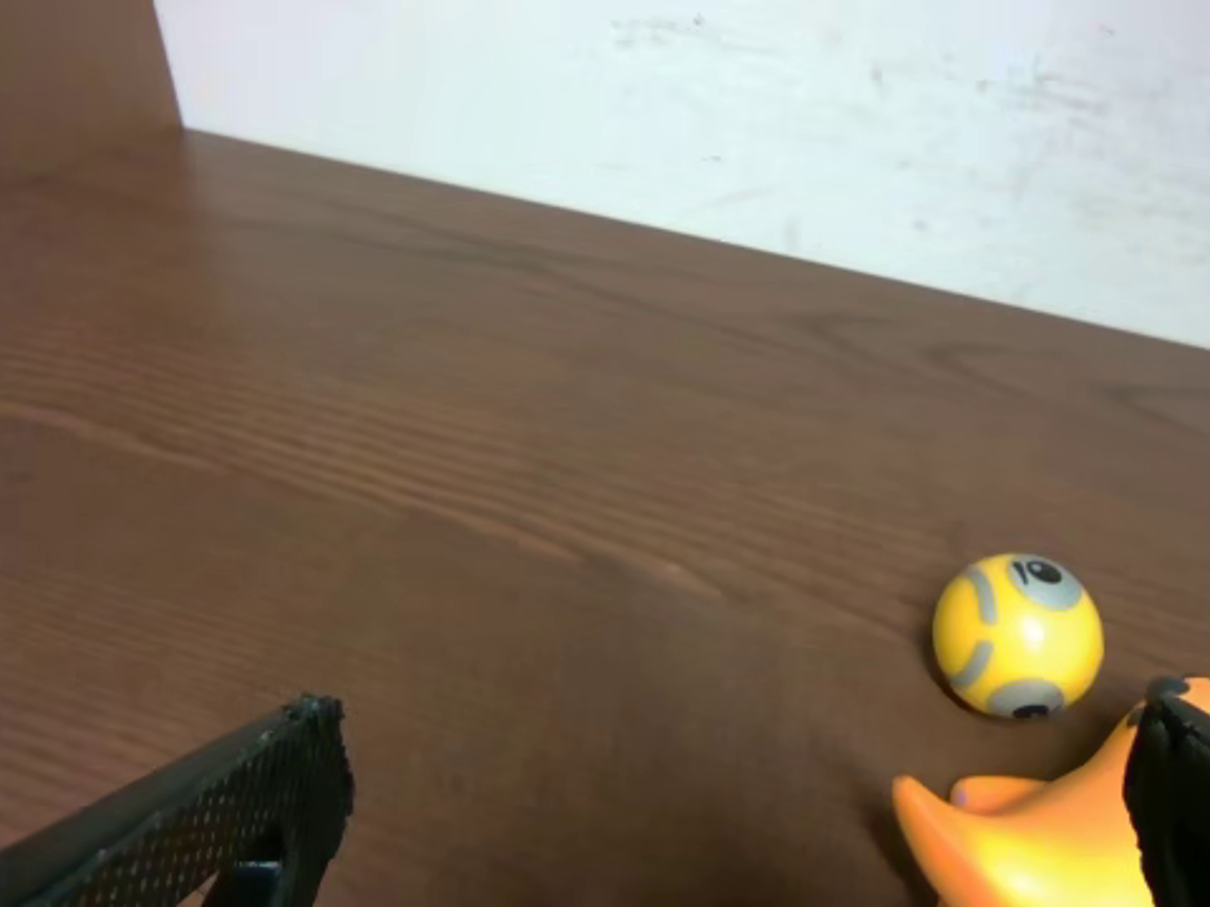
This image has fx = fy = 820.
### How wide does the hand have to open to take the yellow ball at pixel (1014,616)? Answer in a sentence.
For the yellow ball at pixel (1014,616), the width is 5.6 centimetres.

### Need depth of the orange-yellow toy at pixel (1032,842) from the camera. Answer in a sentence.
The estimated depth of the orange-yellow toy at pixel (1032,842) from the camera is 20.2 centimetres.

